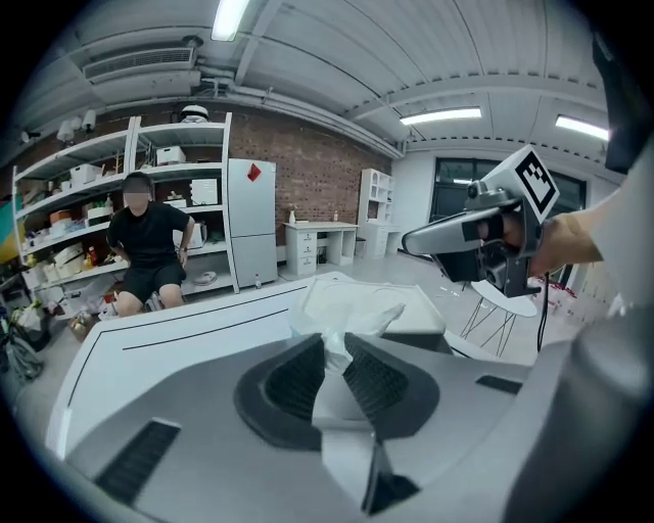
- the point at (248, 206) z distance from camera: 1545 mm
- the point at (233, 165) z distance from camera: 1298 mm
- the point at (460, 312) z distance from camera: 1624 mm
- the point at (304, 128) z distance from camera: 2108 mm
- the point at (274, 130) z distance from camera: 1863 mm
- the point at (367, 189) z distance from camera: 3130 mm
